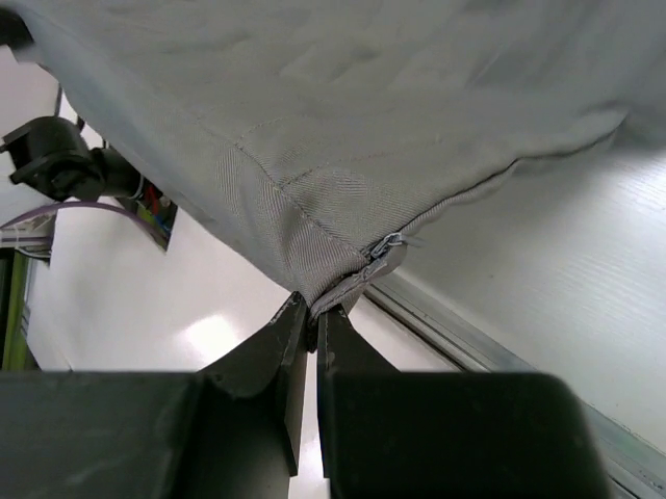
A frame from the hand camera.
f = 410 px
[INFO] the point at column 438, row 133 ↔ the point at column 437, row 235 distance (cm): 10.6
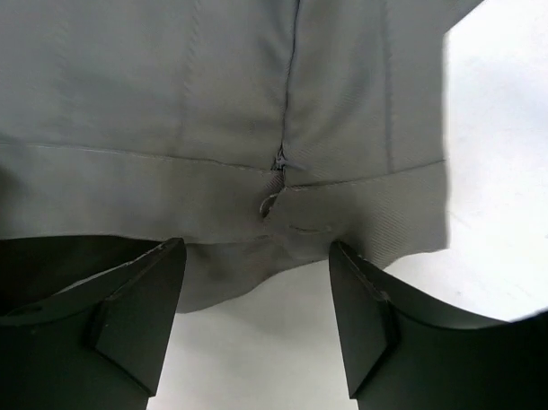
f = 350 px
[INFO] the point at column 487, row 211 ↔ the point at column 101, row 158 distance (cm): 17.6
